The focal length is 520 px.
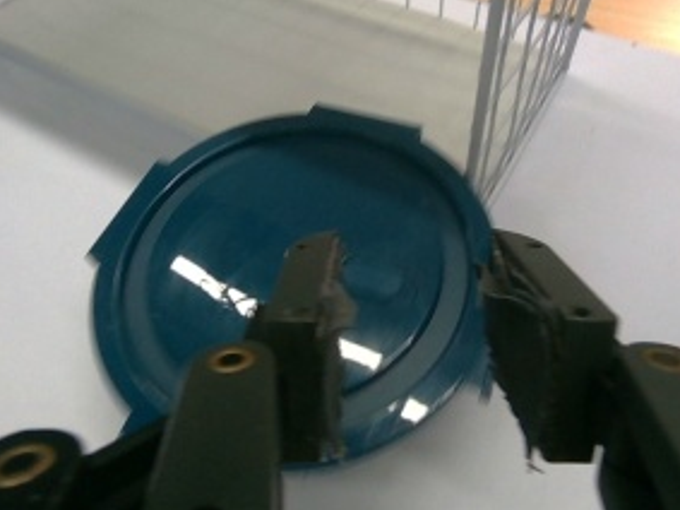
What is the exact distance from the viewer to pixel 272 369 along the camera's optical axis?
71 mm

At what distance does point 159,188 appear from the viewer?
0.218m

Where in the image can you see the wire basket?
[515,66]

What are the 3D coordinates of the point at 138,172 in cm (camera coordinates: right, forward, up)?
(-12.2, 32.1, 5.0)

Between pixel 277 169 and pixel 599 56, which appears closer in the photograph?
pixel 277 169

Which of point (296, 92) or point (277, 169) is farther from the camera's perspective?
point (296, 92)

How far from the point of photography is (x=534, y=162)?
11.29 inches

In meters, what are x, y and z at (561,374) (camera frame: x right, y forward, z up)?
(0.032, 0.074, -0.017)

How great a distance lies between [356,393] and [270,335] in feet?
0.315

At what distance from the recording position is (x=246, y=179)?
0.721ft

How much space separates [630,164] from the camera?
277 millimetres

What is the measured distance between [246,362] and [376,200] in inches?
5.49

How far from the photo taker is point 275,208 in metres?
0.212

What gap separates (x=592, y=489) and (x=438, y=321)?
101 millimetres

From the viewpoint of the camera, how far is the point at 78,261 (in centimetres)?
29.3

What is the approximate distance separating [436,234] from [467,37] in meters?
0.215

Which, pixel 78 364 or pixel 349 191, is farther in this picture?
pixel 78 364

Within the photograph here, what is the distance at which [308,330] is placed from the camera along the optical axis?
77 millimetres
